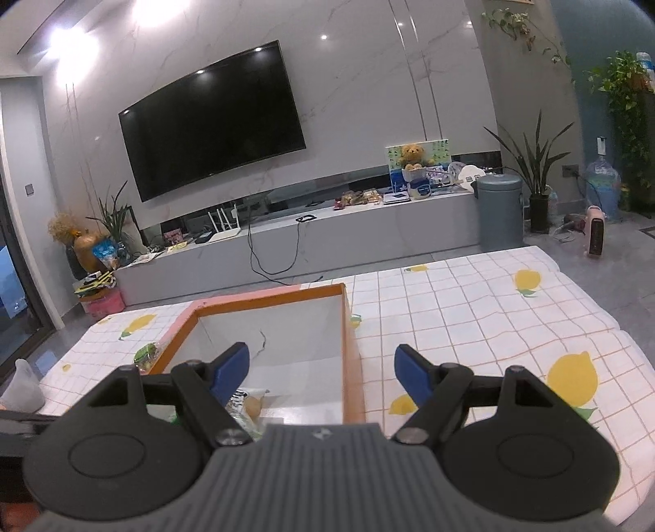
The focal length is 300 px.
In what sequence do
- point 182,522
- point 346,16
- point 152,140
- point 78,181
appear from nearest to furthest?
1. point 182,522
2. point 346,16
3. point 152,140
4. point 78,181

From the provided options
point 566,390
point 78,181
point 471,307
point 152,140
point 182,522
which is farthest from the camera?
point 78,181

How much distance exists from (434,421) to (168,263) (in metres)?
2.012

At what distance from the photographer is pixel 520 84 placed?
1329 millimetres

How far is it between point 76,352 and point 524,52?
2.579m

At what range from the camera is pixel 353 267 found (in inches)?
65.72

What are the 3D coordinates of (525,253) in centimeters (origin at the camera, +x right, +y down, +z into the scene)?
(42.4, -4.7, 54.9)

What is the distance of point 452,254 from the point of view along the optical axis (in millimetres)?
1541

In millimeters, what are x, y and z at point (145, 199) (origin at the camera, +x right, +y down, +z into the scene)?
(-1225, -522, 1811)

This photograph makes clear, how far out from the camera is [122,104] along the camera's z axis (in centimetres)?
159.7

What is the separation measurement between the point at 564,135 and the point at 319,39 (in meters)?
1.660

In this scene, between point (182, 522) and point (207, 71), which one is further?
point (207, 71)

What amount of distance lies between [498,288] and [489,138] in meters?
1.522

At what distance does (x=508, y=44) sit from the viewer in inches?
48.21

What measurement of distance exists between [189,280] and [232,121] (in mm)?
1010

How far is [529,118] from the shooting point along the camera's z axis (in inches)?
55.66

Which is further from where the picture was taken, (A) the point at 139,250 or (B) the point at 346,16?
(A) the point at 139,250

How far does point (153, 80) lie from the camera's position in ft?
4.999

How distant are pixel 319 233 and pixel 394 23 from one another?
135.1 cm

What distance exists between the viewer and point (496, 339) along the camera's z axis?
0.366 metres

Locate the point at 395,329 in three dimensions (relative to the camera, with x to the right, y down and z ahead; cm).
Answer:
(10.8, 8.2, 45.6)

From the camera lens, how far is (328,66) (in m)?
1.453

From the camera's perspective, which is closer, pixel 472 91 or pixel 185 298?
pixel 472 91
